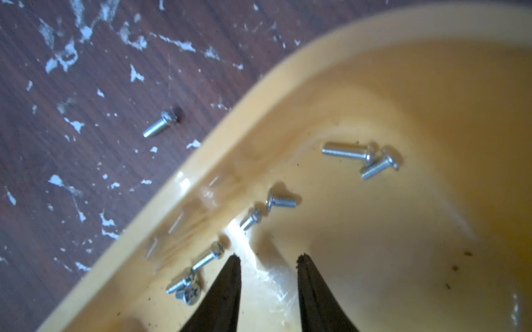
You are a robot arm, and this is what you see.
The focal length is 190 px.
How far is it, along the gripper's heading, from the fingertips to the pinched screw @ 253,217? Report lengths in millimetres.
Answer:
21
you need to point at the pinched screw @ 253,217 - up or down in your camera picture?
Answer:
up
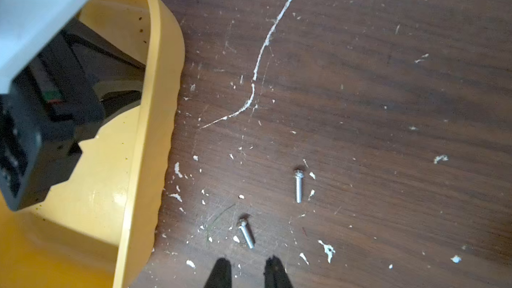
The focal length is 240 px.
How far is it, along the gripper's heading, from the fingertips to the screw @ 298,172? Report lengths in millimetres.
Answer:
98
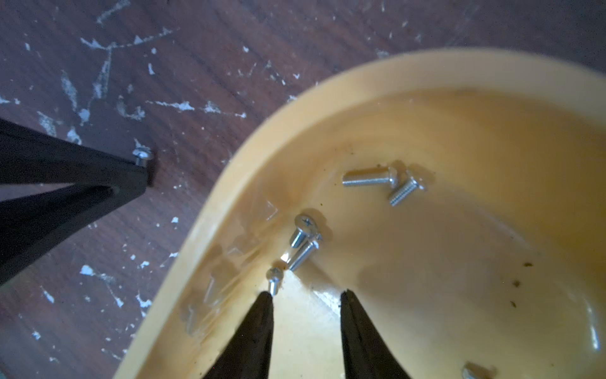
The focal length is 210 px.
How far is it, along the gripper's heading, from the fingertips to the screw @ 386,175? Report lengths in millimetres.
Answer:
26
